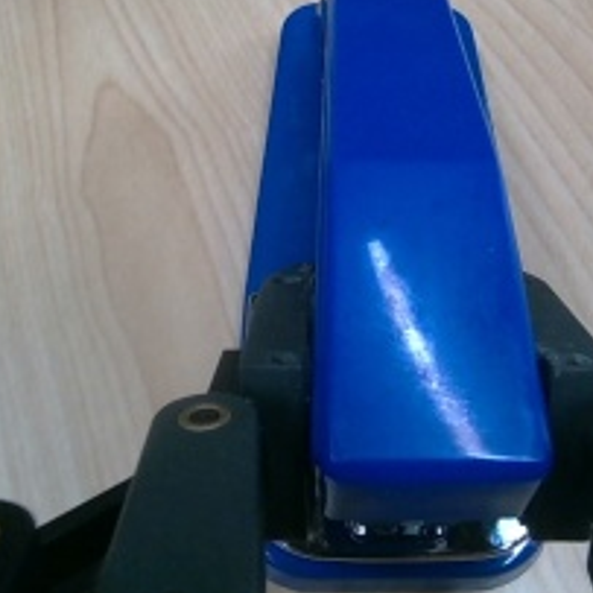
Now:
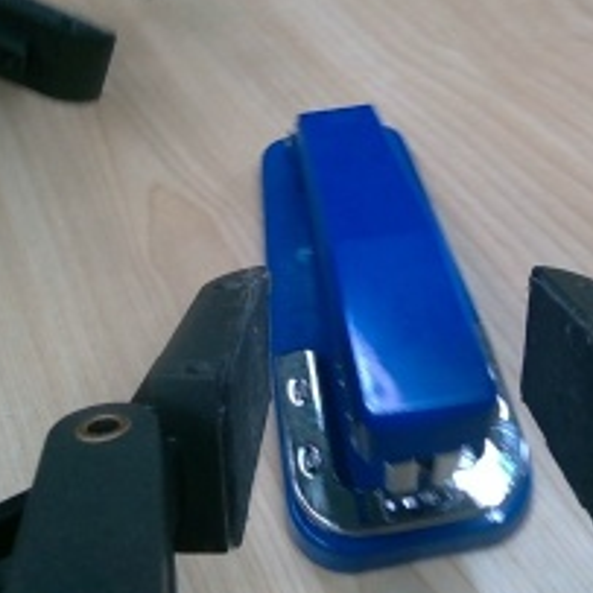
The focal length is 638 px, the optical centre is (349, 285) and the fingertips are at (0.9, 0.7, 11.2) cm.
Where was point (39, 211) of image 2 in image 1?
out of view
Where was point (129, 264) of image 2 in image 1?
[52, 189]
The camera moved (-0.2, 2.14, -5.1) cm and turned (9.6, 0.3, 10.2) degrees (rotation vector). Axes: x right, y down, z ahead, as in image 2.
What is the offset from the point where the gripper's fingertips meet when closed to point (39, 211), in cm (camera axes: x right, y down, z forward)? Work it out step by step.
In image 1: out of view, so can't triangulate
Depth by eye ≈ 21.1 cm
Right of the camera = (x - centre x) × depth / focal length = (39 - 349) × 21.1 / 638 = -10.3 cm
Down from the camera = (y - centre y) × depth / focal length = (211 - 285) × 21.1 / 638 = -2.4 cm
From the fingertips = (right, down, depth) - fingertips = (-10.3, -2.4, 21.1) - (0.9, 0.7, 11.2) = (-11.2, -3.1, 9.9) cm
Between the fingers? no
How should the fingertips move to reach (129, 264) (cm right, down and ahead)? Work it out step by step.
In image 1: (52, 189)
Lens distortion: small
Without the rotation = (52, 189) rotated by (-9.6, -0.3, -10.2) degrees = (46, 350)
Parallax in y = 350 - 264 = 86 px
Pixels from centre = 350 - 285 = 65 px
Depth = (focal length × move down - pixels from centre × move ahead) / parallax = (638 × 2.14 - 65 × (-5.1)) / 86 = (1365.32 - (-331.5)) / 86 = 1696.82 / 86 = 19.7 cm
Right of the camera = (x - centre x) × depth / focal length = (129 - 349) × 19.7 / 638 = -6.8 cm
Down from the camera = (y - centre y) × depth / focal length = (264 - 285) × 19.7 / 638 = -0.6 cm
From the fingertips = (right, down, depth) - fingertips = (-6.8, -0.6, 19.7) - (0.9, 0.7, 11.2) = (-7.7, -1.3, 8.5) cm
Between the fingers? no
